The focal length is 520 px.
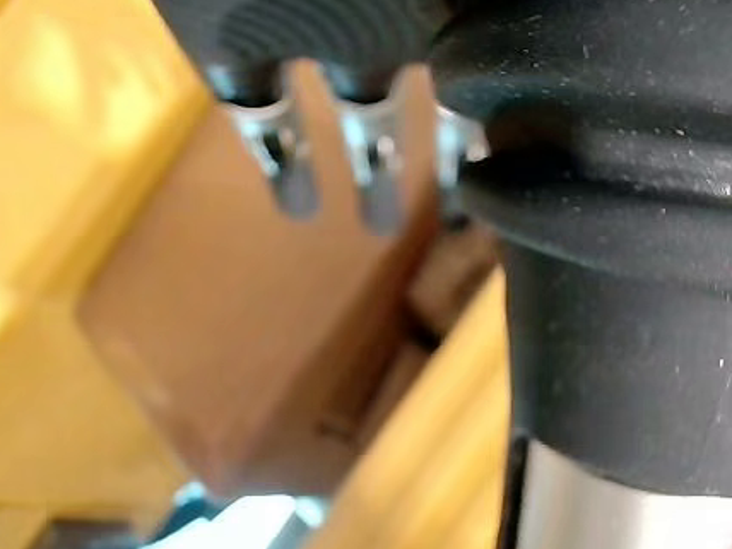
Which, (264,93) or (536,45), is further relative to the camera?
(264,93)

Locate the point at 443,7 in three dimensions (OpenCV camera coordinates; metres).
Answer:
(0.010, -0.032, 0.068)

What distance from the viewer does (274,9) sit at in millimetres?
88

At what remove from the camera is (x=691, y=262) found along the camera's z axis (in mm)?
46

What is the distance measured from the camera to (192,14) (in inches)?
3.61

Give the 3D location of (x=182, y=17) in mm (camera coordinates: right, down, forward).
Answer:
(-30, -42, 93)

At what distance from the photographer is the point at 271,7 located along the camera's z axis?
0.088m

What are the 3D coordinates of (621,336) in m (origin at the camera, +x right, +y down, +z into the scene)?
(0.025, 0.006, 0.050)

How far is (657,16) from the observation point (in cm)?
4.5

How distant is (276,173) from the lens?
0.470ft

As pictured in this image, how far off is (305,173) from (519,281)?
0.316 feet

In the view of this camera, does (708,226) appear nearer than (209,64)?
Yes

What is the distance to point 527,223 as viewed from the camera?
0.052 m

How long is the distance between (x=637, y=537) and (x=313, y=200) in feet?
0.384

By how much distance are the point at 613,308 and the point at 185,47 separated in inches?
3.54

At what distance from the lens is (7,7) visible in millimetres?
433

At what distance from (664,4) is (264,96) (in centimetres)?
9.1

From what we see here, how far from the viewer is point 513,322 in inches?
2.40

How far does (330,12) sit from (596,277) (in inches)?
2.39

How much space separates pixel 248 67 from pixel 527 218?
0.074m

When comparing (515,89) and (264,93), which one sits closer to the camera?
(515,89)
